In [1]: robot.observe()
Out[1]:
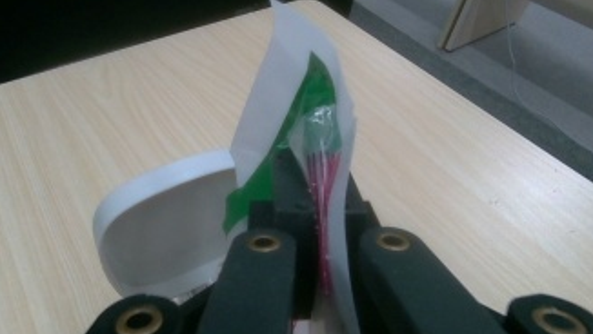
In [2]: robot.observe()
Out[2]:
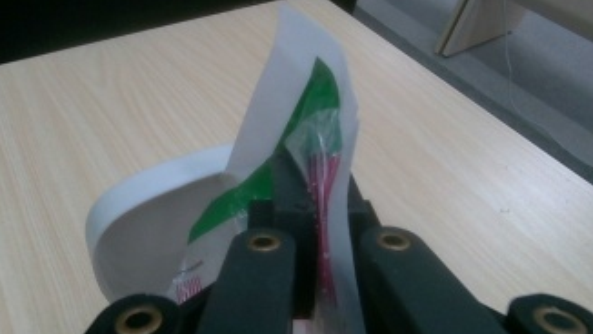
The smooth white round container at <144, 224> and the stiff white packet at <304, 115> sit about 62 mm from each other.
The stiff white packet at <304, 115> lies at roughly 96 mm from the camera.
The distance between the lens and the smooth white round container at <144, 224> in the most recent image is 120 mm.
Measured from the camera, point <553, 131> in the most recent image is 1549 mm away.
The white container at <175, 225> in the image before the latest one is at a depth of 156 mm.
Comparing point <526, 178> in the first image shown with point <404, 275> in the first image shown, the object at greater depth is point <526, 178> in the first image shown.
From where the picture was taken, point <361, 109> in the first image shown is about 454 mm away.
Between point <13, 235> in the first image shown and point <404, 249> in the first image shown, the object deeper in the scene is point <13, 235> in the first image shown.
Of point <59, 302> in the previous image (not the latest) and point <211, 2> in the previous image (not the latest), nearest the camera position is point <59, 302> in the previous image (not the latest).
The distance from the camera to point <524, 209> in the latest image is 380 mm.
